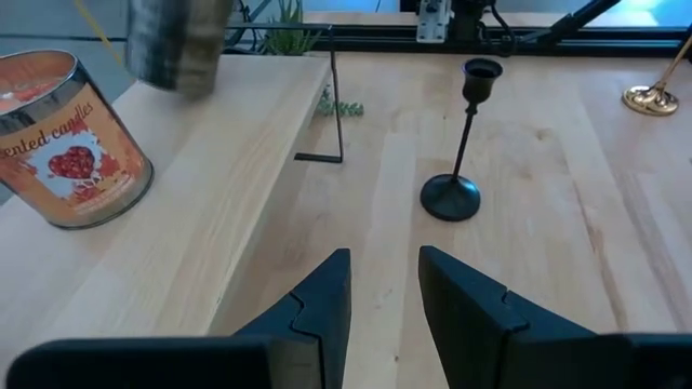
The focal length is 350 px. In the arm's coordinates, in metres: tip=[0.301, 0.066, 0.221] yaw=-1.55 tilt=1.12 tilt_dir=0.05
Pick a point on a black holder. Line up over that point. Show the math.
Black holder: at (465, 142)
Spot straight below the gripper: below the image
Gap right in the image ≈ 0.097 m
Gap up in the image ≈ 0.220 m
Image right, in the arm's axes = (cos(yaw), sin(yaw)) = (cos(-1.55), sin(-1.55)) = (0.021, -1.000)
Image up, in the arm's axes = (-sin(yaw), cos(yaw)) = (1.000, 0.021)
Move = gap right * image right + gap up * image up = 0.097 * (0.021, -1.000) + 0.220 * (1.000, 0.021) = (0.222, -0.092) m
Target = tip + move = (0.301, 0.066) + (0.222, -0.092) = (0.523, -0.026) m
Distance to move = sqrt(0.222^2 + (-0.092)^2) = 0.240 m
Already lined up (within 0.02 m)? 0.240 >= 0.02, so no
